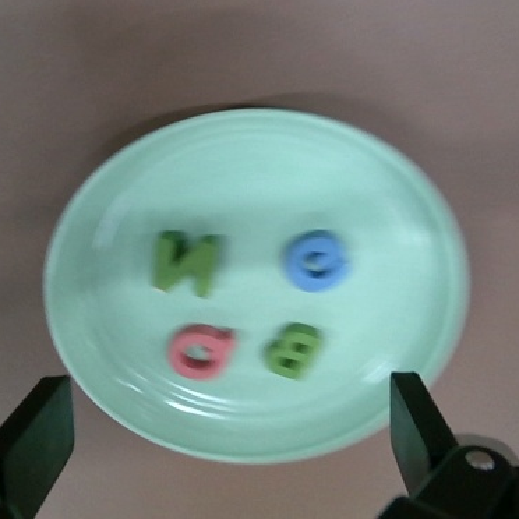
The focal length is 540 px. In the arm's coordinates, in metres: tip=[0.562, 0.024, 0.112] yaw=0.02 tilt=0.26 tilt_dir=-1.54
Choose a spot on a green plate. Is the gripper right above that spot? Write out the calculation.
Green plate: at (253, 177)
Spot straight below the gripper: (241, 227)
Offset right in the picture ≈ 0.007 m
Offset up in the picture ≈ 0.026 m
Picture right, in the arm's axes = (cos(yaw), sin(yaw)) = (cos(0.02), sin(0.02)) = (1.000, 0.020)
Picture up, in the arm's axes = (-sin(yaw), cos(yaw)) = (-0.020, 1.000)
Move = offset right * picture right + offset up * picture up = 0.007 * (1.000, 0.020) + 0.026 * (-0.020, 1.000) = (0.006, 0.026) m
New position = tip + move = (0.562, 0.024) + (0.006, 0.026) = (0.568, 0.050) m
Distance to move = sqrt(0.006^2 + 0.026^2) = 0.027 m
Lined up (within 0.02 m)? 0.027 >= 0.02, so no
